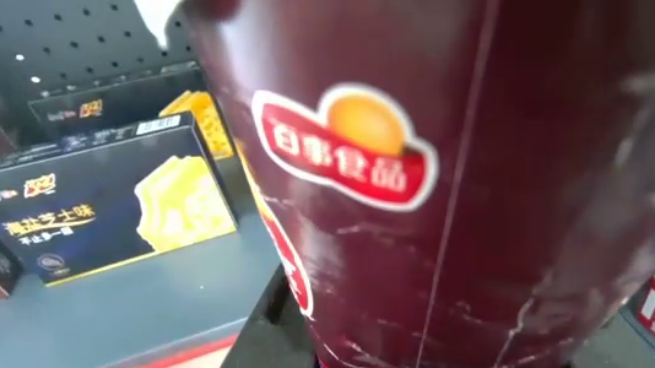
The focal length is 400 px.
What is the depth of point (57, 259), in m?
0.312
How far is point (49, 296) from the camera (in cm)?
31.6
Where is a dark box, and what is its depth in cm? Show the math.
Position in the image: (119, 200)
Opposite edges: (88, 135), (124, 261)
Span in pixels = sqrt((124 - 88)^2 + (261 - 135)^2) = 131 px
Actual span ≈ 10.4 cm
Depth = focal length * actual span / span in pixels = 400 * 10.4 / 131 = 31.8 cm
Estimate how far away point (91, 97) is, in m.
0.373
